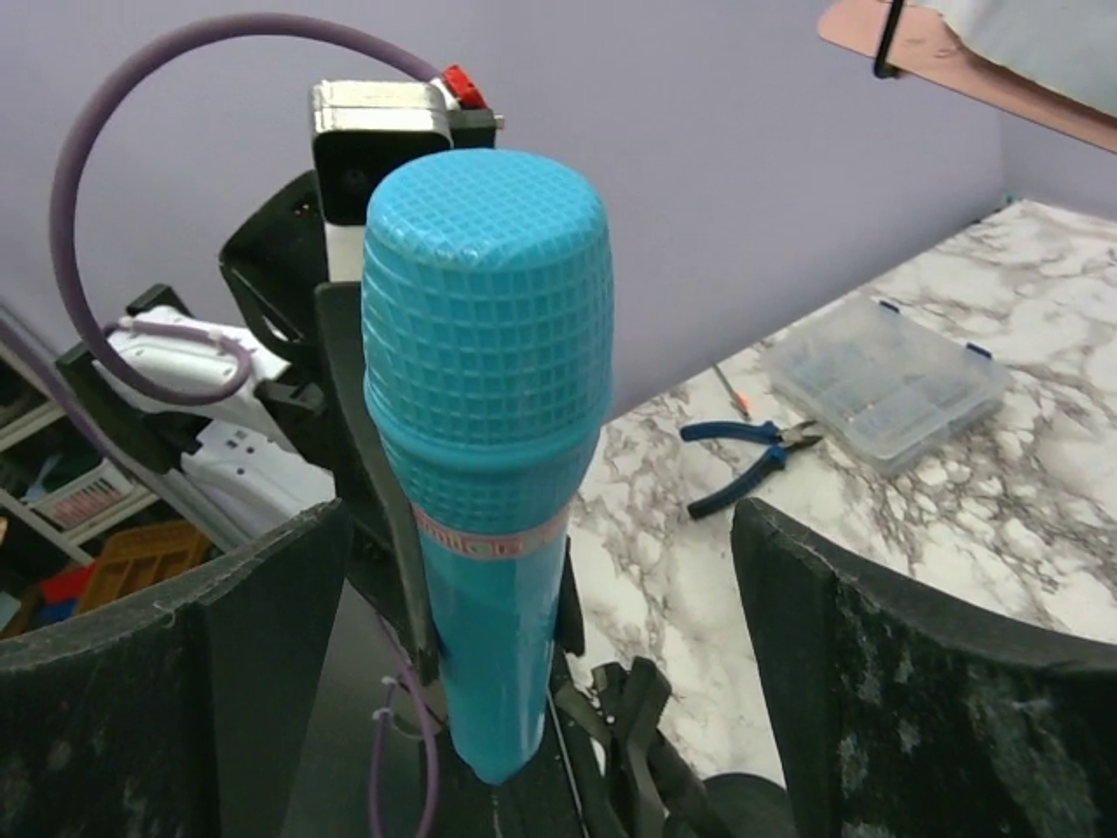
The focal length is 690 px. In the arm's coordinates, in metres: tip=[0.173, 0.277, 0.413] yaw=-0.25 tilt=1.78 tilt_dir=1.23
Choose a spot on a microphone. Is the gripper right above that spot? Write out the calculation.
Microphone: at (486, 287)
Going straight down, the gripper lands at: (560, 550)
Offset right in the image ~ 0.020 m, after correcting for the viewing angle (in raw pixels, the point is left of the landing spot)
Offset up in the image ~ -0.020 m, after correcting for the viewing angle (in raw pixels, the point is above the landing spot)
Image right, in the arm's axes = (cos(yaw), sin(yaw)) = (cos(-0.25), sin(-0.25)) = (0.969, -0.247)
Image up, in the arm's axes = (-sin(yaw), cos(yaw)) = (0.247, 0.969)
Move = offset right * image right + offset up * image up = 0.020 * (0.969, -0.247) + (-0.020) * (0.247, 0.969) = (0.014, -0.024) m
Target = tip + move = (0.173, 0.277) + (0.014, -0.024) = (0.187, 0.253) m
Length of the move = sqrt(0.014**2 + (-0.024)**2) = 0.028 m
Lined up (within 0.02 m)? 0.028 >= 0.02, so no
